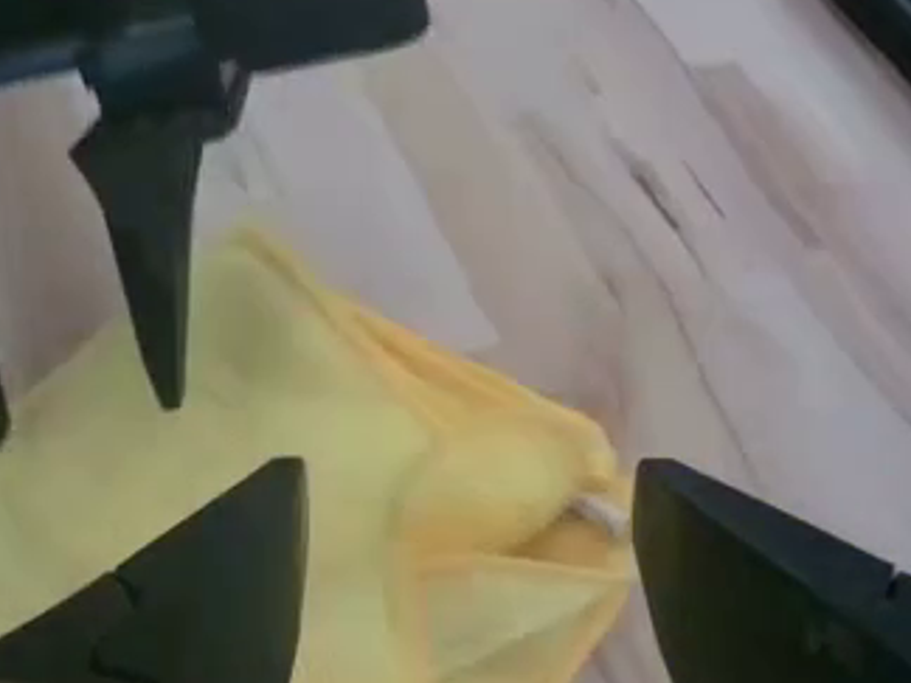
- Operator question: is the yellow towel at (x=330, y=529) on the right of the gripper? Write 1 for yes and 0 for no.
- 0
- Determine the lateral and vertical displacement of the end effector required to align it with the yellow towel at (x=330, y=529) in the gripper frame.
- 2.5 cm to the left, 7.0 cm down
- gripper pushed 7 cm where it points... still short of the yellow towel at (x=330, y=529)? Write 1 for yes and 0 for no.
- 1
